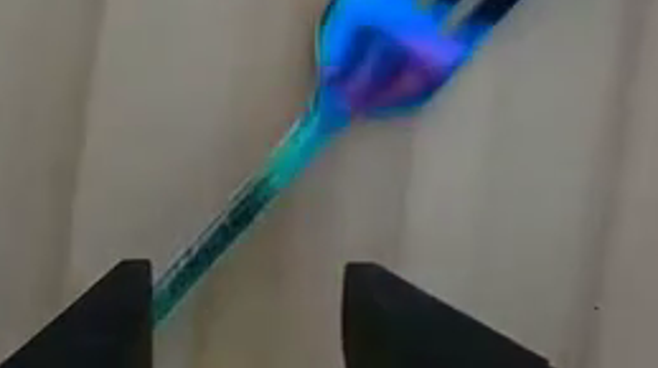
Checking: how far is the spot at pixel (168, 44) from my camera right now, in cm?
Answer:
Estimated at 13.7 cm.
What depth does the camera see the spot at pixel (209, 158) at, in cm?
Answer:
Estimated at 13.8 cm.
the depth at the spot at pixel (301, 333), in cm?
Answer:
About 14.1 cm from the camera.
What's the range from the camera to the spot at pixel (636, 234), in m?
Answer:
Around 0.150 m.
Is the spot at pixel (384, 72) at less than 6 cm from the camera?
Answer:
no
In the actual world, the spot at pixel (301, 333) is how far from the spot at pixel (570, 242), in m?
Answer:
About 0.048 m, straight-line.
